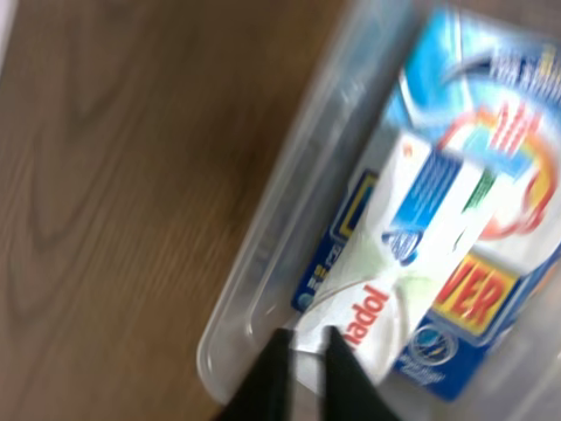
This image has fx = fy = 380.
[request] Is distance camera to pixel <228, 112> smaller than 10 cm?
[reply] No
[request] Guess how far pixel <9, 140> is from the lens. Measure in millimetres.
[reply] 340 mm
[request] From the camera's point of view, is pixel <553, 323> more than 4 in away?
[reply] Yes
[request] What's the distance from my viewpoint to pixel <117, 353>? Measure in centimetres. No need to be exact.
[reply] 32 cm
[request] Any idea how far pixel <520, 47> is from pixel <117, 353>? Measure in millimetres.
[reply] 346 mm
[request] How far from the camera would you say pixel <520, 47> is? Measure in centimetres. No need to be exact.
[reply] 16 cm
